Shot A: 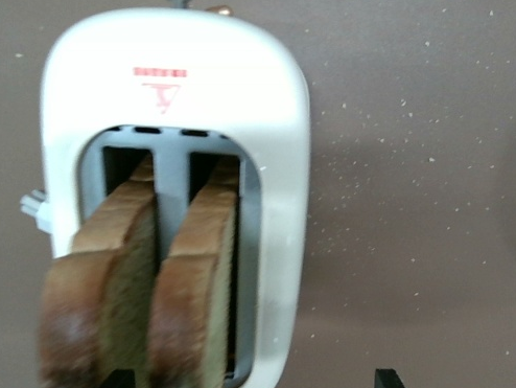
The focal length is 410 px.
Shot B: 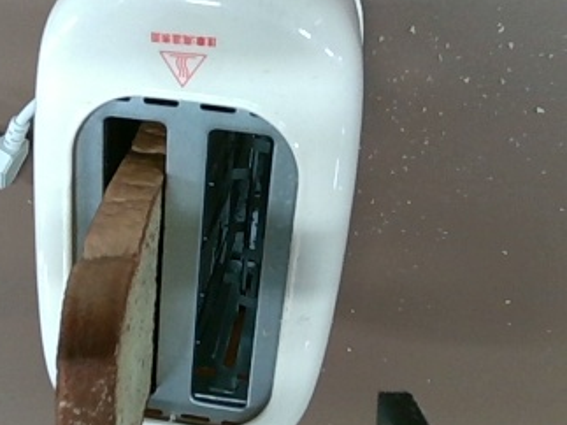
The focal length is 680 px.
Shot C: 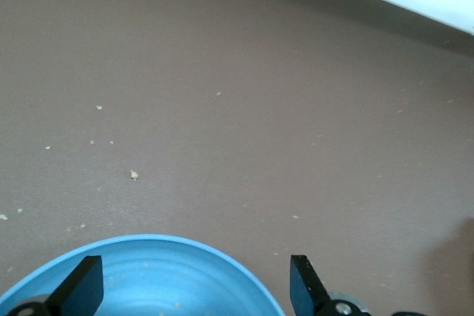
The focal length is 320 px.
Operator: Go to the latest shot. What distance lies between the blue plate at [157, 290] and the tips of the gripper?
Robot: 4.1 cm
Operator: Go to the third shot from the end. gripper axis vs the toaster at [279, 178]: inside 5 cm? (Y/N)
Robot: N
